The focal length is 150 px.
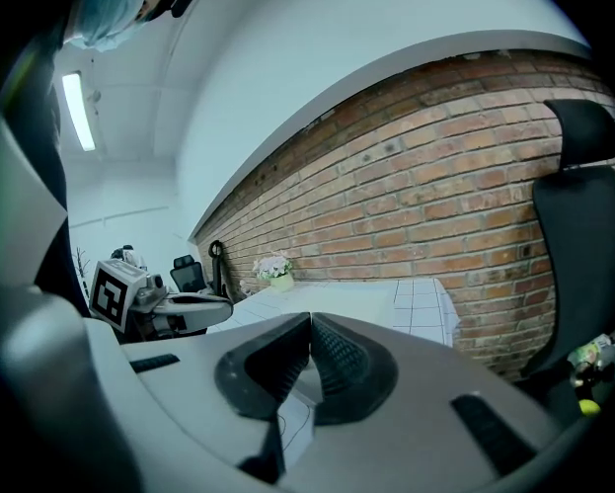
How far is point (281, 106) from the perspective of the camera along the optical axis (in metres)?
0.442

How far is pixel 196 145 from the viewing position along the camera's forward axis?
44.44 inches

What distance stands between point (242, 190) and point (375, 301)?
1.056m

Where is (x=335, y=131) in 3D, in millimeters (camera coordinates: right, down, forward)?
(107, -447, 489)

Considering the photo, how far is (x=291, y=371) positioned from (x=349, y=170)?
58.2cm

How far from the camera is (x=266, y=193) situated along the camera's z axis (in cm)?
82.0

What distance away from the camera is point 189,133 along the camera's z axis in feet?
4.219

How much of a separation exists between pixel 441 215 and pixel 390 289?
28.6 cm

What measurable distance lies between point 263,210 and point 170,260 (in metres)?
2.510

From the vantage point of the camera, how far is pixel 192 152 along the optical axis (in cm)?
124.0

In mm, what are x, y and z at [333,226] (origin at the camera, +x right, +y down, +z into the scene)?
(107, -82, 609)

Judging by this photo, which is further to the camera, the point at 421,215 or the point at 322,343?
the point at 421,215

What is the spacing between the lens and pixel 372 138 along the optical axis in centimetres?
42.0

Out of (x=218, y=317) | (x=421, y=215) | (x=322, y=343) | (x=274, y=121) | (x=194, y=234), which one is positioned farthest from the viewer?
(x=194, y=234)

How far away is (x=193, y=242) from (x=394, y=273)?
306.1 cm

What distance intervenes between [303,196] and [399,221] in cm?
41.7

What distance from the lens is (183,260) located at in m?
2.013

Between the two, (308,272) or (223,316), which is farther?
(308,272)

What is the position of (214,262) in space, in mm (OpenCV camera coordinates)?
(-905, 159, 1322)

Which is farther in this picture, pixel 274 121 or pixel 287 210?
pixel 287 210

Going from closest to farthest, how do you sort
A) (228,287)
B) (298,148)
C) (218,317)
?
1. (218,317)
2. (298,148)
3. (228,287)

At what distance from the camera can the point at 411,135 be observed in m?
0.344

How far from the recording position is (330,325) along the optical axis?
0.080 m
